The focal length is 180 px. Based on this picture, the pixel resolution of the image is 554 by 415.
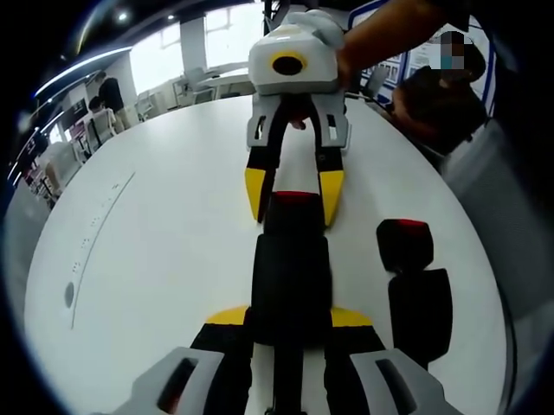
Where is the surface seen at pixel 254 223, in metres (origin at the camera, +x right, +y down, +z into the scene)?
(-0.030, 0.003, 0.173)

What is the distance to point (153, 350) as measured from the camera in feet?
0.30

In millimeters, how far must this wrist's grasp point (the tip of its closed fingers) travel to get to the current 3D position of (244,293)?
38

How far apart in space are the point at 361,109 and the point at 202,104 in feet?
1.73

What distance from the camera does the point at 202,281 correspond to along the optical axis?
136mm

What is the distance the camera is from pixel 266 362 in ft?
0.32

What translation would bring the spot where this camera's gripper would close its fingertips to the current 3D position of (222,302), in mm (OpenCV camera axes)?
(-52, 5, 10)

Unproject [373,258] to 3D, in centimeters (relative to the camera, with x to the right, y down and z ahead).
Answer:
(7.9, 3.4, 14.8)

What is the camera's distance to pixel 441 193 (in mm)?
206

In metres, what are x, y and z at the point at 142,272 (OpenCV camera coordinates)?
(-0.142, 0.052, 0.135)

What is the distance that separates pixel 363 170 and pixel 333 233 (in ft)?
0.39

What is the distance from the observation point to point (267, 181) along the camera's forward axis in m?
0.17

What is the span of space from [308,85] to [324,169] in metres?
0.08

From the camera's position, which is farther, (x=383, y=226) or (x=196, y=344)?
(x=383, y=226)

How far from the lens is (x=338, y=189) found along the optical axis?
0.489 feet

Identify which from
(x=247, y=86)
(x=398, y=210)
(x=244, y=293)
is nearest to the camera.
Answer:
(x=244, y=293)

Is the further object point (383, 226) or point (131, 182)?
point (131, 182)

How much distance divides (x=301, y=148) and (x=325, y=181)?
0.441 ft

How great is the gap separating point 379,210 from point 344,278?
92 millimetres

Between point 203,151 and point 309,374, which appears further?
point 203,151

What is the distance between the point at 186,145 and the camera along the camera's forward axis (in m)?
0.29

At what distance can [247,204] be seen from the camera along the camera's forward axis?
189 mm

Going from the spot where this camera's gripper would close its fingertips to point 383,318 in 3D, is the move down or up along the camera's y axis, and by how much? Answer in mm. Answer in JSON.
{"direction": "down", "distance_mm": 19}

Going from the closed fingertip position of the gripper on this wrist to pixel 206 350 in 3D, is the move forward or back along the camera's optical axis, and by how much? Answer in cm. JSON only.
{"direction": "back", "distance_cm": 5.7}

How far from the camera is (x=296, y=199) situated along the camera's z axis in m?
0.15

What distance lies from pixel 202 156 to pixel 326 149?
20.5 centimetres

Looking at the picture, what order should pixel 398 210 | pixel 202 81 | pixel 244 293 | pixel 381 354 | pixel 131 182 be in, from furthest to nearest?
pixel 202 81 > pixel 131 182 > pixel 398 210 > pixel 244 293 > pixel 381 354
